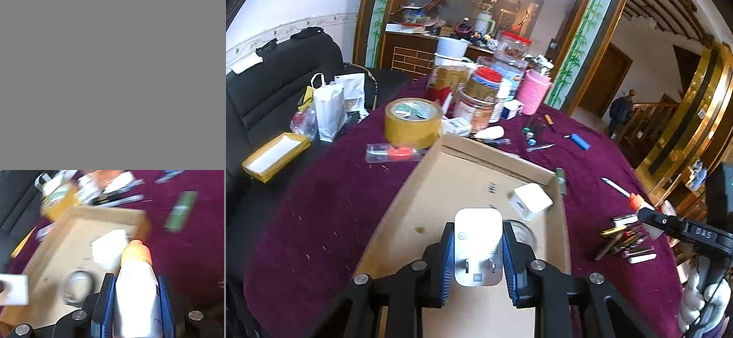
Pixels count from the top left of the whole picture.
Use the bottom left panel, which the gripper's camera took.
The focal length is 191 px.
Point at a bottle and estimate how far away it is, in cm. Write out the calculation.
Pixel: (136, 297)
Opposite edges: (115, 293), (159, 293)
Size in pixels = 159 − 115 = 44 px
Real size ≈ 2.4 cm
Distance from the camera = focal length × real size / size in pixels = 191 × 2.4 / 44 = 10.4 cm
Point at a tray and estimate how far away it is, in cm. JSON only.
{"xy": [63, 232], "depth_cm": 39.6}
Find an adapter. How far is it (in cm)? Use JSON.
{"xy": [12, 289], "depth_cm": 21.8}
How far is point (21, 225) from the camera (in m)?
1.103
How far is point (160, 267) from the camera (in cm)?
26.0
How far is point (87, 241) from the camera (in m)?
0.353
